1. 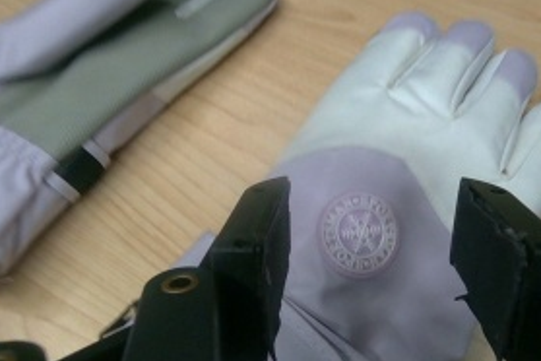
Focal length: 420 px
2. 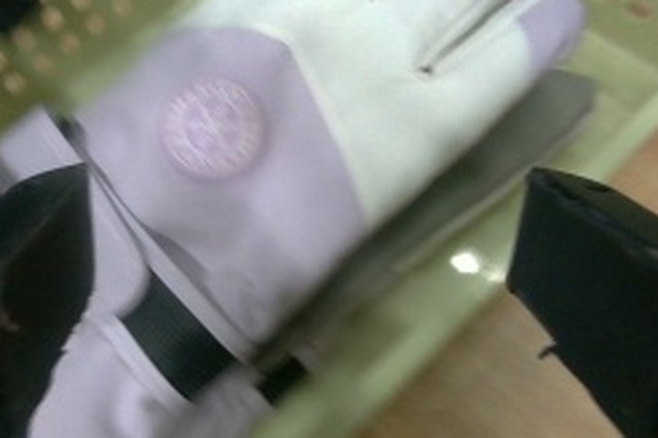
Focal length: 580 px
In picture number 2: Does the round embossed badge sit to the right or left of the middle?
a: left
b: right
a

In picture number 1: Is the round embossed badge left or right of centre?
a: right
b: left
a

